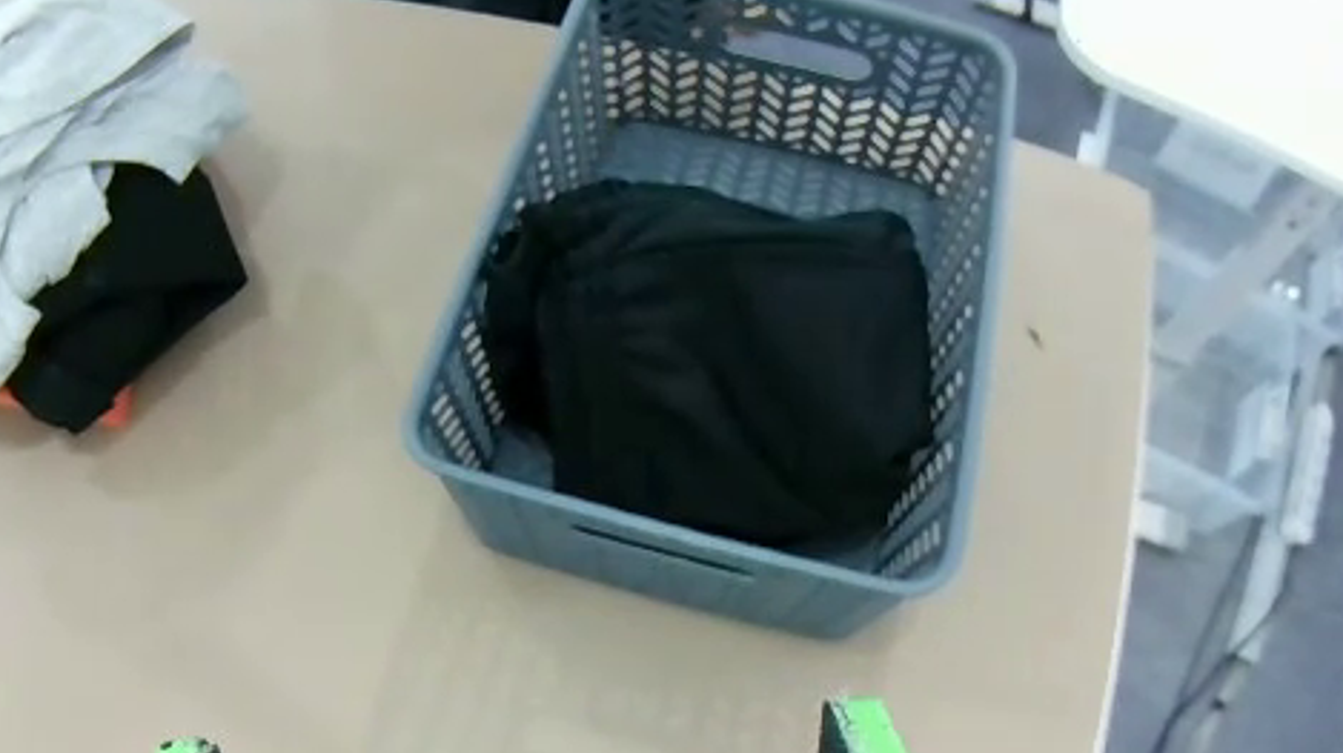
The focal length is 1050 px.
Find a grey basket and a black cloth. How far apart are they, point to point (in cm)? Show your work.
Grey basket: at (774, 95), depth ≈ 55.6 cm
Black cloth: at (717, 356), depth ≈ 42.7 cm
Gap across the image ≈ 17.5 cm
Depth gap = 55.6 - 42.7 = 12.9 cm
Straight-line distance = √(gap across the image² + depth gap²) = √(17.5² + 12.9²) = 21.7 cm
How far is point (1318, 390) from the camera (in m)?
1.462
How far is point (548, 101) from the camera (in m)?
0.467
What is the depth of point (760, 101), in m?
0.561
